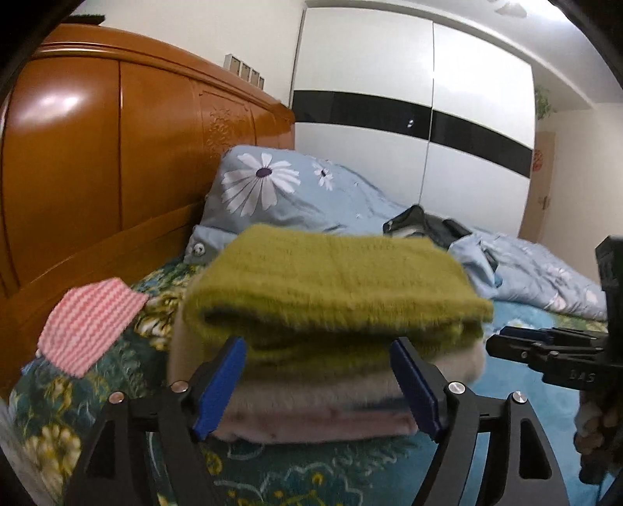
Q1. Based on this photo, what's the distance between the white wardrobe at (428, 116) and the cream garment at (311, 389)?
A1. about 194.4 centimeters

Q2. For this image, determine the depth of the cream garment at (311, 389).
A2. about 16.5 centimeters

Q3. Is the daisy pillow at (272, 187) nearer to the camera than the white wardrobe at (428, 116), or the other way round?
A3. the daisy pillow

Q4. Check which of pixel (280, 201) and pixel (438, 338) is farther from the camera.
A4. pixel (280, 201)

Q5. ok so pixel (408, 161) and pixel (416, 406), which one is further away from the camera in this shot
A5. pixel (408, 161)

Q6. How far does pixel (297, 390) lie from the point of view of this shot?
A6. about 16.4 centimeters

